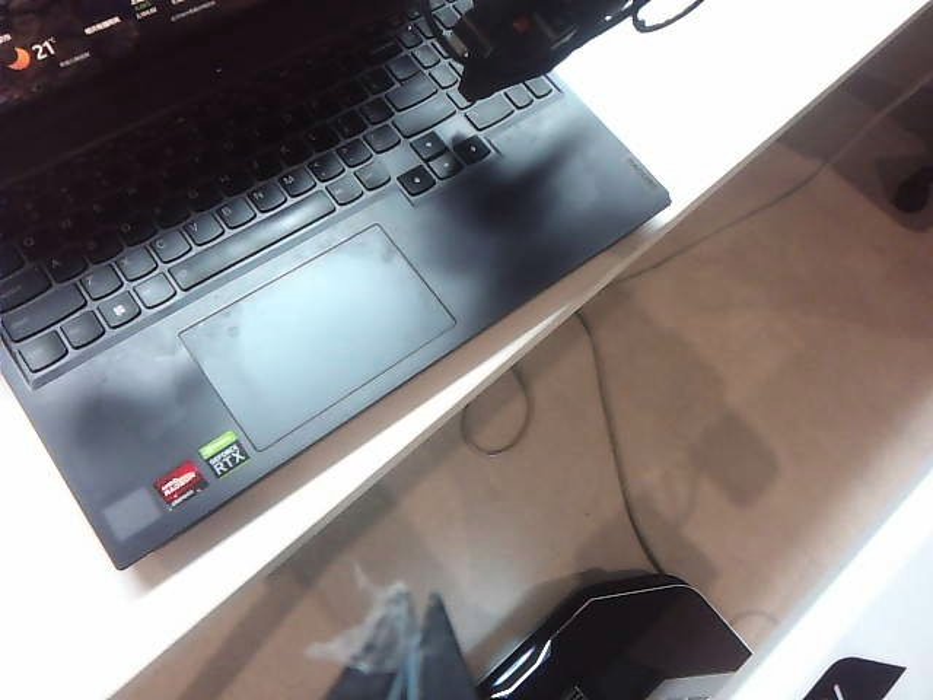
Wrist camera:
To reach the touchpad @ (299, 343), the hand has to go left.
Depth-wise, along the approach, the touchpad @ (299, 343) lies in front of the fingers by 23.6 cm.
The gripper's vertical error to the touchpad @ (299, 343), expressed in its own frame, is 8.3 cm down.
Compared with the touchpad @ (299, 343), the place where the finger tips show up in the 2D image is lower.
